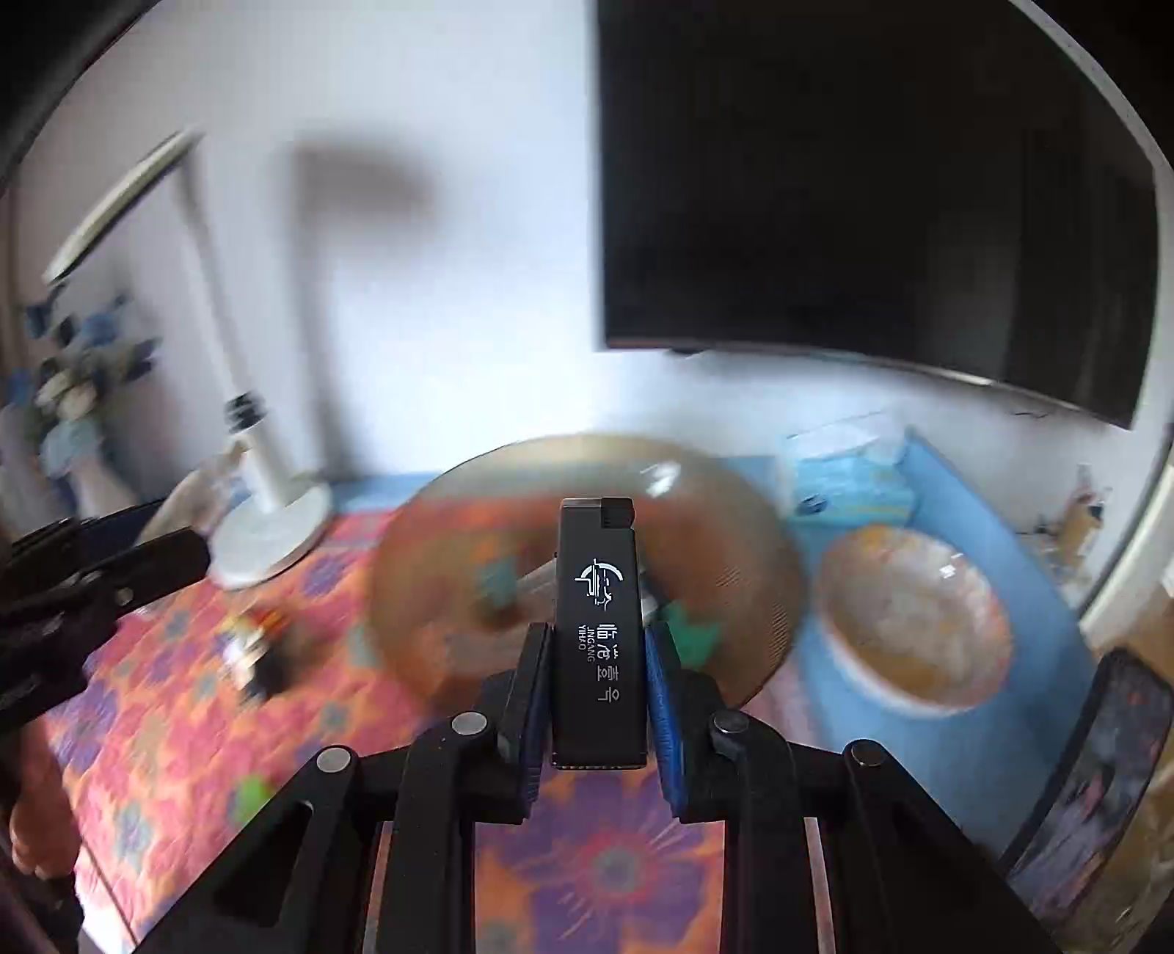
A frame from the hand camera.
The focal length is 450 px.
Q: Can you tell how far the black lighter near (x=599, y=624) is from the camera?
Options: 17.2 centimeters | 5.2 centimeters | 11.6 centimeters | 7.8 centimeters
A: 11.6 centimeters
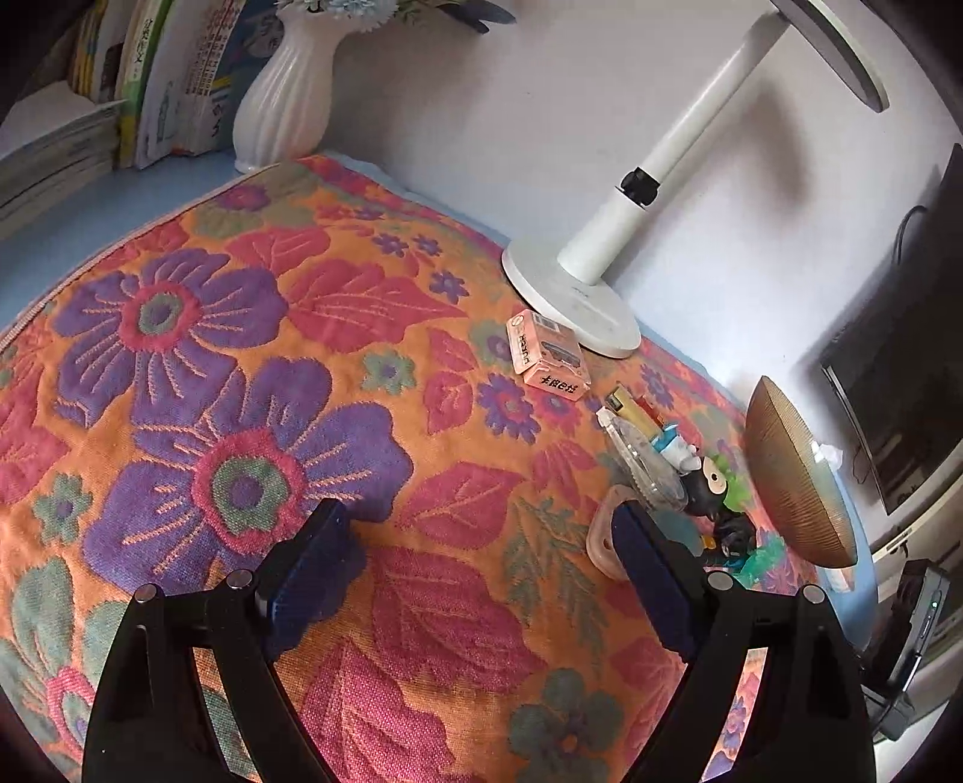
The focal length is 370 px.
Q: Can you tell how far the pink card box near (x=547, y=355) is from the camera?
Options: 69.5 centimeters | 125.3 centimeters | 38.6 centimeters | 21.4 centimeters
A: 21.4 centimeters
